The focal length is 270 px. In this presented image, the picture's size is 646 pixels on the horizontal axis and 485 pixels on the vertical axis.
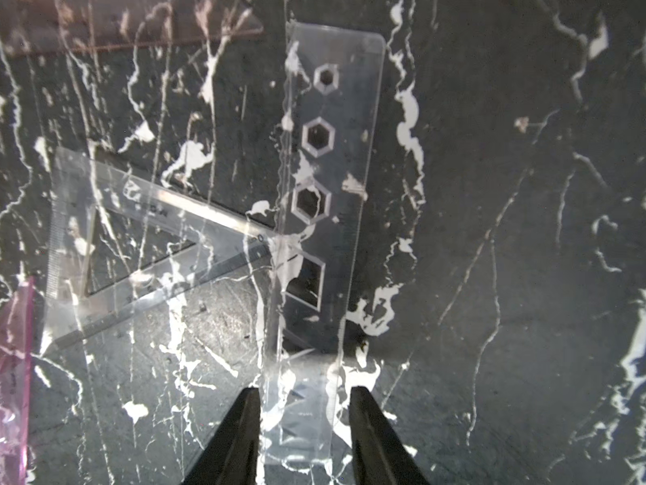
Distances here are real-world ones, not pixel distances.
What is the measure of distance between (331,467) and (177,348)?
91 mm

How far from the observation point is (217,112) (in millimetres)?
96

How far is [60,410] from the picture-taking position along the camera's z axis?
0.121 meters

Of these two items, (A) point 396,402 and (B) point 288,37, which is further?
(A) point 396,402

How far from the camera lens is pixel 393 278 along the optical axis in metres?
0.111

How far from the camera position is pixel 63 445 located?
12.5cm

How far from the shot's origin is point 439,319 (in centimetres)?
11.6

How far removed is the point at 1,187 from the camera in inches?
3.89

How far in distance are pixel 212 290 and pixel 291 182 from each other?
5.3 centimetres

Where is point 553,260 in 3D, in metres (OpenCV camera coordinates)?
(0.089, 0.007, 0.112)

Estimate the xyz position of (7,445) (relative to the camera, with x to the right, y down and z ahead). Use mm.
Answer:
(-159, 95, 124)

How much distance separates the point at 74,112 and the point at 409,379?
0.545 ft

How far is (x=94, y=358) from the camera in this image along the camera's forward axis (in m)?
0.115

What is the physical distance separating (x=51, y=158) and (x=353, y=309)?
0.427 feet

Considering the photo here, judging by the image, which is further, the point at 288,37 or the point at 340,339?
the point at 340,339

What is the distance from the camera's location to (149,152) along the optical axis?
9.8cm
